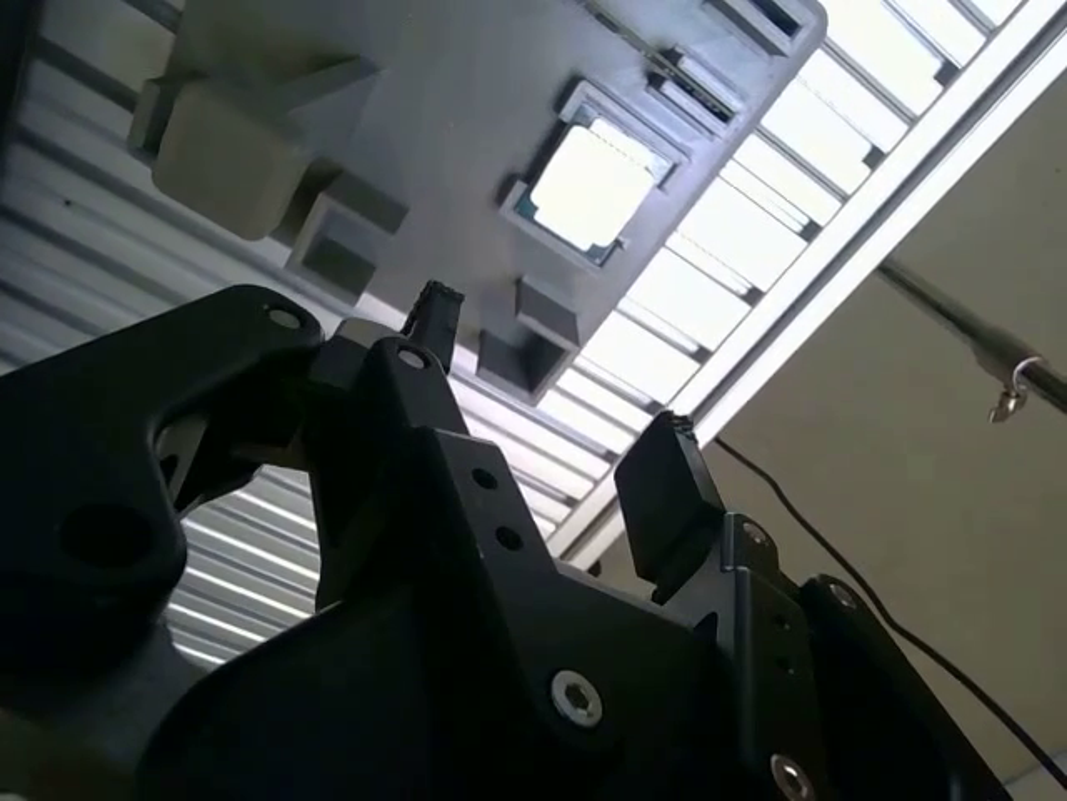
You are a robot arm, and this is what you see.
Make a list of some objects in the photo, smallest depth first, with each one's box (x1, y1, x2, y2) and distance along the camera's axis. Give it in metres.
beige plastic block: [153, 80, 312, 240]; 0.153 m
metal stand rod: [879, 260, 1067, 422]; 0.453 m

